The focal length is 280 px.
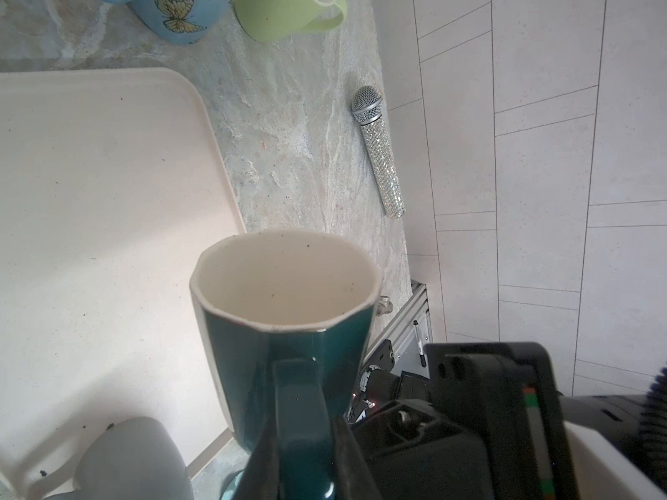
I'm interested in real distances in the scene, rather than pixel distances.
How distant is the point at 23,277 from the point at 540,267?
0.769 meters

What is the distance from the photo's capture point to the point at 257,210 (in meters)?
0.353

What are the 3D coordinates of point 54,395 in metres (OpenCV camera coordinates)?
(-0.228, 0.111, 0.199)

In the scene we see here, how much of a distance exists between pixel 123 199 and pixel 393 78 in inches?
22.82

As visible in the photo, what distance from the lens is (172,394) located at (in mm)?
274

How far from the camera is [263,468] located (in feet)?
0.190

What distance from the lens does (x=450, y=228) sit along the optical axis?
0.677m

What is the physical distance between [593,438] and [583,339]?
2.136ft

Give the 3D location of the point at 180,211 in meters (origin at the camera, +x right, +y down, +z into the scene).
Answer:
(-0.160, -0.037, 0.276)

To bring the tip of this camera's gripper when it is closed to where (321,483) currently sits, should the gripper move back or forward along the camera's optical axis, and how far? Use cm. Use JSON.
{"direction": "back", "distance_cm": 3.2}

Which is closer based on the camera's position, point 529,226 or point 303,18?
point 303,18

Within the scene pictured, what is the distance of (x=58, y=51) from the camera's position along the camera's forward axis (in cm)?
20.1

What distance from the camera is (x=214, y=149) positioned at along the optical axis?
0.995 ft

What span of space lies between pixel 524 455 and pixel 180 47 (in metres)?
0.380

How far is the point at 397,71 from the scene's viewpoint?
24.25 inches

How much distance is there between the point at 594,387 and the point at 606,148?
17.63 inches

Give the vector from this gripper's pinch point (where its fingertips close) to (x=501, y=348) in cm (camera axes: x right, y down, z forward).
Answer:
(8.4, -1.3, 3.9)

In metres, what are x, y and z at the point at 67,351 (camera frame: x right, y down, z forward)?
(-0.222, 0.079, 0.206)

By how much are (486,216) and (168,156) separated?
0.601 metres

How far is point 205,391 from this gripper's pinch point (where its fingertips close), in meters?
0.270

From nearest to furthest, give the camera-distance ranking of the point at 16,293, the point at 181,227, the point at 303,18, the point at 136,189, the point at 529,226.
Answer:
the point at 16,293 < the point at 136,189 < the point at 181,227 < the point at 303,18 < the point at 529,226

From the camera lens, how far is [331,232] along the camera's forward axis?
47.1 cm

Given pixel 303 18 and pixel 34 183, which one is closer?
pixel 34 183

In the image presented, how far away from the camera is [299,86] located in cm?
40.1

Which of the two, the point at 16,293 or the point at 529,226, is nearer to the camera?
the point at 16,293

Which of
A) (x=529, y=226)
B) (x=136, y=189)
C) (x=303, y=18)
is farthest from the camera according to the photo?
(x=529, y=226)

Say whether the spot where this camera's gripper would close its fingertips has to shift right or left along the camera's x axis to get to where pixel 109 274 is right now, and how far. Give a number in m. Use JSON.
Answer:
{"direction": "left", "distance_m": 0.190}
